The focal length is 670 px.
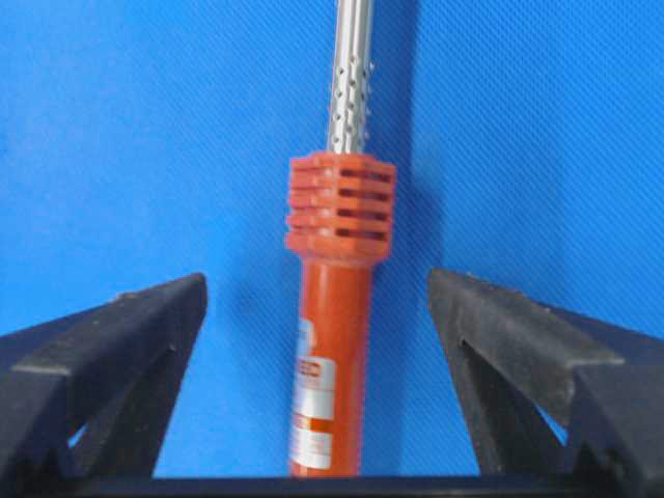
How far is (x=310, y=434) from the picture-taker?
0.509ft

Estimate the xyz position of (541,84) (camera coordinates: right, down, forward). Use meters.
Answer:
(0.046, -0.038, 0.145)

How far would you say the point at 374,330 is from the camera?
0.155 m

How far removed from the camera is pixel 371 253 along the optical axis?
0.129 m

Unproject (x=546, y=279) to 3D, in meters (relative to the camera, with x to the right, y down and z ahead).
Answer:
(0.048, 0.005, 0.148)

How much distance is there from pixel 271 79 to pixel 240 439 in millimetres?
85

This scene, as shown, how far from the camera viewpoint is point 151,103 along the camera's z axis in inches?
6.37

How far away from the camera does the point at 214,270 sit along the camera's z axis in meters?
0.160

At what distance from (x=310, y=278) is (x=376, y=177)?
2.4 cm

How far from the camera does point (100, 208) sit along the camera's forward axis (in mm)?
165

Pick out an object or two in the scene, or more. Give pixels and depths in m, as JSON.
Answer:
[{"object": "soldering iron", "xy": [337, 312], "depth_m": 0.132}]

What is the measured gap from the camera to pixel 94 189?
166mm

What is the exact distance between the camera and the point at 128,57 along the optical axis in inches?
6.41

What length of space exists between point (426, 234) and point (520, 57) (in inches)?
1.70

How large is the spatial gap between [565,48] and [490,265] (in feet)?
0.161
